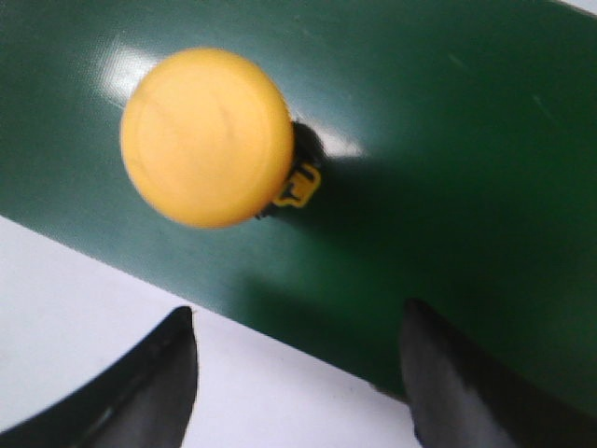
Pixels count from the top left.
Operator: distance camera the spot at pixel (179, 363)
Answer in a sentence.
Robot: Looking through the camera, the spot at pixel (179, 363) is about 3.8 in away.
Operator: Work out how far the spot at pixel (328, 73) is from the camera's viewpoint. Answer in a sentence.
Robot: Seen from the camera, the spot at pixel (328, 73) lies at a depth of 6.7 in.
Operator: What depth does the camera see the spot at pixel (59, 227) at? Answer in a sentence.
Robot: The photo places the spot at pixel (59, 227) at a depth of 7.2 in.
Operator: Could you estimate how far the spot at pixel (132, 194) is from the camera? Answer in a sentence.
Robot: Relative to the camera, the spot at pixel (132, 194) sits at a depth of 7.1 in.
